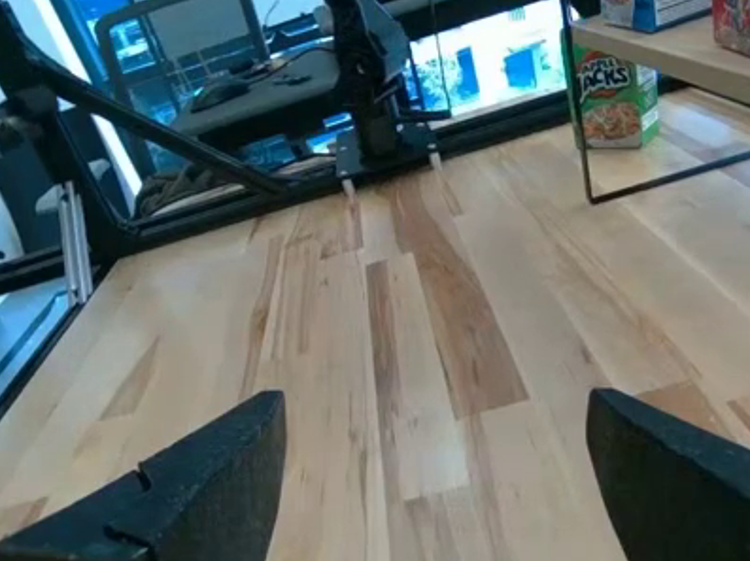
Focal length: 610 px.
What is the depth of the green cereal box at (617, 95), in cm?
55.5
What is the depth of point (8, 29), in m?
0.63
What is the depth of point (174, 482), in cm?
7.0
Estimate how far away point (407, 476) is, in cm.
32.1
